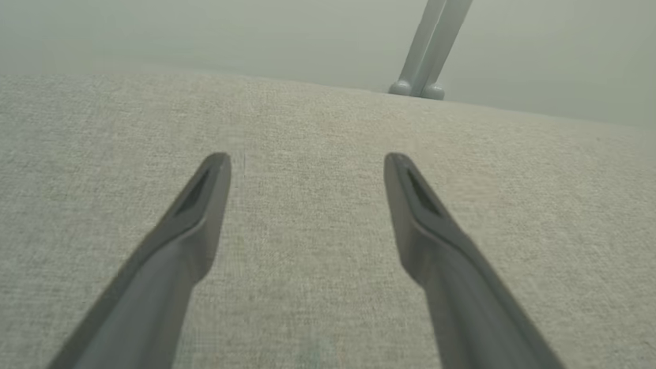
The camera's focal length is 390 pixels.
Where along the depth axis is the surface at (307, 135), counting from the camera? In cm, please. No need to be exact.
The z-distance from the camera to the surface at (307, 135) is 26 cm.

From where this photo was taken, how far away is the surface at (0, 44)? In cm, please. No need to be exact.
From the viewpoint of this photo, the surface at (0, 44) is 52 cm away.

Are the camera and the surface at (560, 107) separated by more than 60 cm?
Yes

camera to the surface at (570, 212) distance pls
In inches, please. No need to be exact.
The surface at (570, 212) lies at roughly 10 in from the camera.

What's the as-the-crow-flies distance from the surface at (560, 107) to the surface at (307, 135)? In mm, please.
The actual distance between the surface at (560, 107) and the surface at (307, 135) is close to 734 mm.

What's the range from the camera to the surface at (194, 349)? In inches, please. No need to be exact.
Measured from the camera, the surface at (194, 349) is 6 in away.

